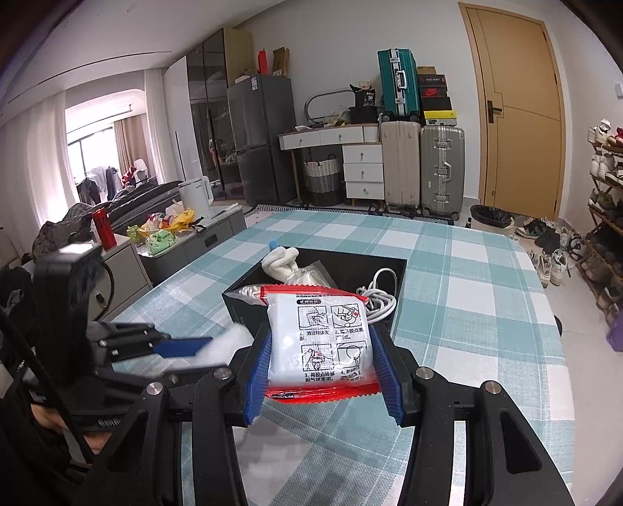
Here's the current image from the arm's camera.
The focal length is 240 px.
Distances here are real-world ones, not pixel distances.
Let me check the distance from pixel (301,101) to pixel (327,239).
The distance separating pixel (301,101) and pixel (327,239) is roughly 2.38m.
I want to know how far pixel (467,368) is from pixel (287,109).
Measured in 3D, the distance from pixel (467,368) to pixel (287,109) is 2.69m.
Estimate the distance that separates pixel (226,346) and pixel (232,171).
distance from pixel (226,346) to pixel (232,171) is roughly 2.91m
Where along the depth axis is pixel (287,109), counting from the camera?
Pixel (287,109) has a depth from the camera of 2.12m.
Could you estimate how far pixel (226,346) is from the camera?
The distance from the camera to pixel (226,346) is 0.18m.
